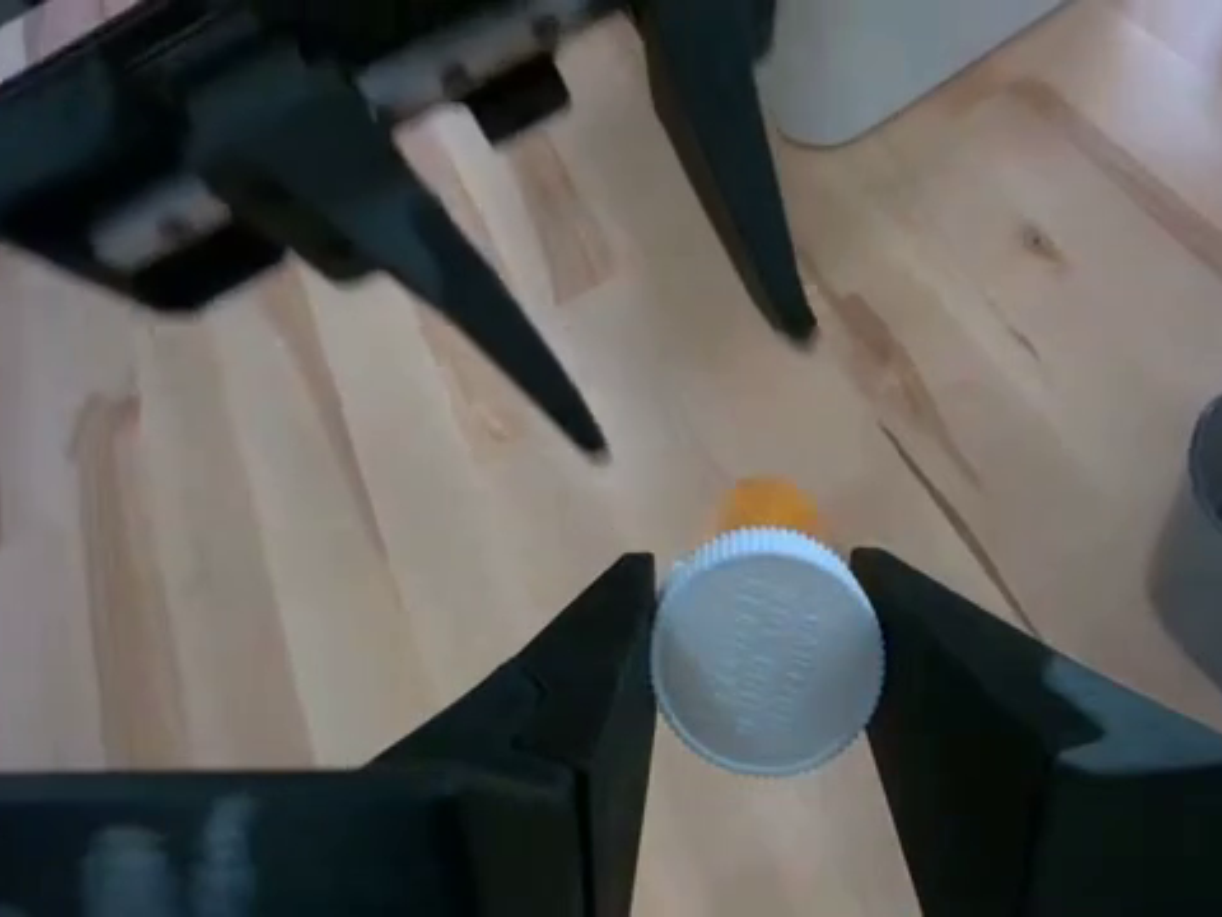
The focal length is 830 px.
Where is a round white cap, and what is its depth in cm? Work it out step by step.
Pixel: (765, 638)
Edge pixels: (767, 528), (767, 775)
Size in the image = 775 - 528 = 247 px
Real size ≈ 2.7 cm
Distance from the camera = focal length · real size / size in the image = 830 · 2.7 / 247 = 9.1 cm
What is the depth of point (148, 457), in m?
0.359
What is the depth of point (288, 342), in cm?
36.6
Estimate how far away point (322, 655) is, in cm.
29.5
